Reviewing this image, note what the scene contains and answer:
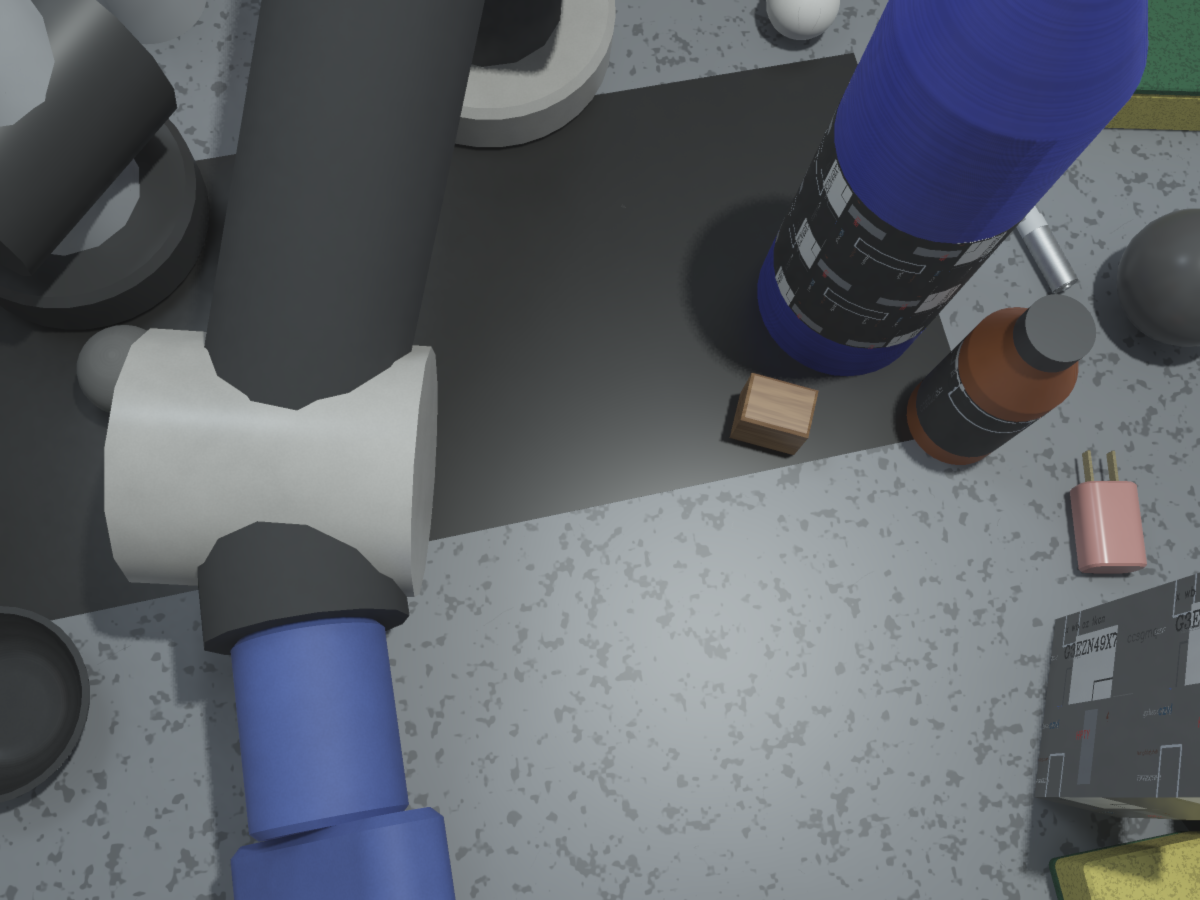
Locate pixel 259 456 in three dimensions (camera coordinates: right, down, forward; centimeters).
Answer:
(-12.5, 0.2, 44.0)

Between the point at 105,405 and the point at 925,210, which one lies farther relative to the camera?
the point at 105,405

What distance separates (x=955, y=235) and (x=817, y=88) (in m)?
0.23

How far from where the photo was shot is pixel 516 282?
0.62 meters

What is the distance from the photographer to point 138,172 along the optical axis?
0.58 meters

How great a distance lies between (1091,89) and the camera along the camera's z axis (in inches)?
15.15

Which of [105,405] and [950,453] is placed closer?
[105,405]

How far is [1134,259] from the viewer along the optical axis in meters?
0.60

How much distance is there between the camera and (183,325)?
0.60 m

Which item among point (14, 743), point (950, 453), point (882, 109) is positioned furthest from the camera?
point (950, 453)

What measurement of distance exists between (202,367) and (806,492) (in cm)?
29.6

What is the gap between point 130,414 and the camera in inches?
17.37

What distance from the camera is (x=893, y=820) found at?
1.832ft

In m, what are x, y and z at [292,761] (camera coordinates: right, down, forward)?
(-0.110, 0.111, 0.430)

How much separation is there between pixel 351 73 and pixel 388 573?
18.3 cm

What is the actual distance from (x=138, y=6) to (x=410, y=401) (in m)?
0.31

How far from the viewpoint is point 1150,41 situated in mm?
640
